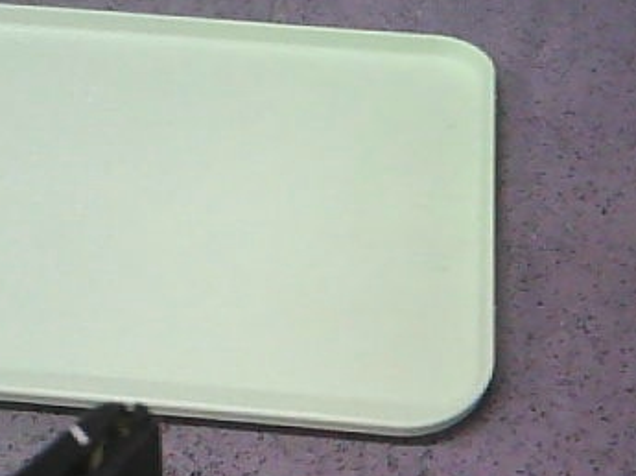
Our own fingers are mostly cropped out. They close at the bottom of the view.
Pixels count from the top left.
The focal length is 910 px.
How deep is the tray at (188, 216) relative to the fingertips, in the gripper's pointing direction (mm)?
286
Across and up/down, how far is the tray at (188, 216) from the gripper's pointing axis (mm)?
left by 91, then down by 75
